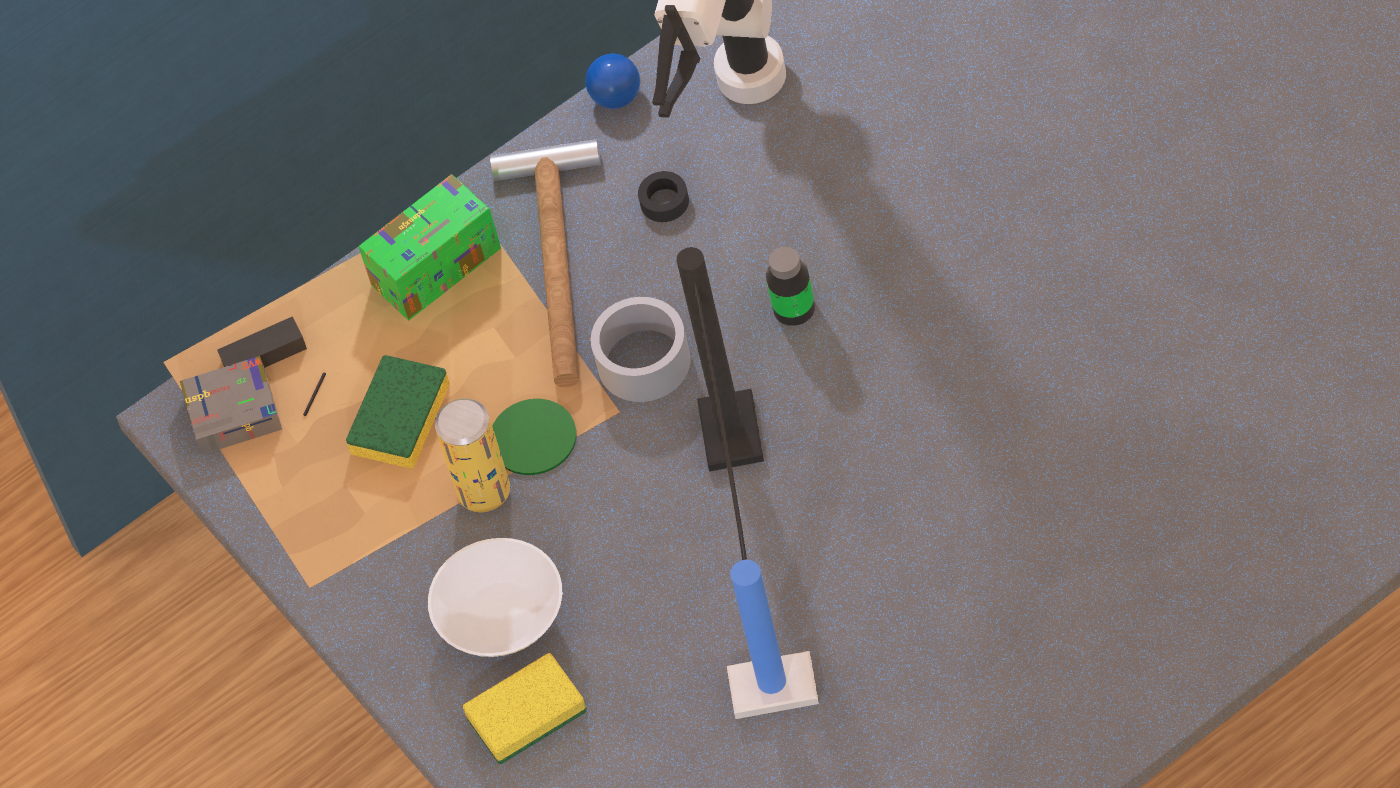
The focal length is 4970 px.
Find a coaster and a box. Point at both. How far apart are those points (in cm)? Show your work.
Coaster: at (534, 436), depth ≈ 491.4 cm
Box: at (230, 405), depth ≈ 495.0 cm
Gap in the image plane ≈ 30.6 cm
Depth gap = 495.0 - 491.4 = 3.6 cm
Distance = √(gap in the image plane² + depth gap²) = √(30.6² + 3.6²) = 30.8 cm
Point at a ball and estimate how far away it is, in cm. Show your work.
Pixel: (612, 81)
Edge pixels: (585, 81), (639, 81)
Size in pixels = 639 - 585 = 54 px
True size ≈ 5.5 cm
Distance = focal length × true size / size in pixels = 4970 × 5.5 / 54 = 506.2 cm
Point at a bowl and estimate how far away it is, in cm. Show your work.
Pixel: (495, 597)
Edge pixels: (428, 597), (561, 597)
Size in pixels = 561 - 428 = 133 px
True size ≈ 12.9 cm
Distance = focal length × true size / size in pixels = 4970 × 12.9 / 133 = 482.1 cm
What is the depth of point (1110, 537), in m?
4.771
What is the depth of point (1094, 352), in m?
4.887
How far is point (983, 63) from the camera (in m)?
5.094
